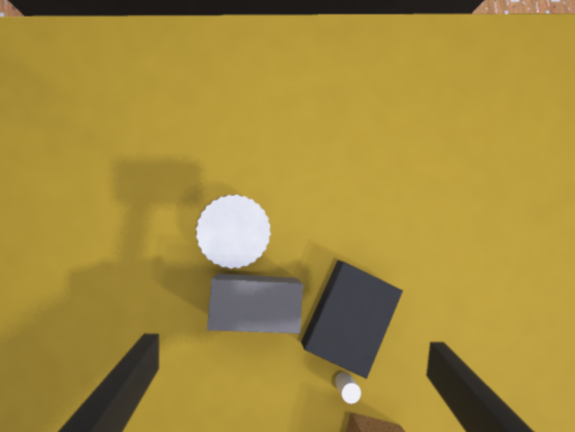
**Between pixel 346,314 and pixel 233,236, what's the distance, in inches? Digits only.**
4.4

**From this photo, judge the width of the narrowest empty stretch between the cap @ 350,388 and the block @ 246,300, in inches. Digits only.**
2.3

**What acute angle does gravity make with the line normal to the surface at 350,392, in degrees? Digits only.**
0

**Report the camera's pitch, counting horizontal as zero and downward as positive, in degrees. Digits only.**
83

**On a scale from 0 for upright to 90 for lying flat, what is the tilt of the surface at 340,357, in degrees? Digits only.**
90

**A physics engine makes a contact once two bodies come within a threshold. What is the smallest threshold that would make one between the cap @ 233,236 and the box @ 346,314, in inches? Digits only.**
2.4

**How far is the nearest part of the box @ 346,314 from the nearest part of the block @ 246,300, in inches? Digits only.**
0.5

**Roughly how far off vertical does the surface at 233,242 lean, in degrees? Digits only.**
90

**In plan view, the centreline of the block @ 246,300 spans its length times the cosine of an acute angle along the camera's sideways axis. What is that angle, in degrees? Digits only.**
4

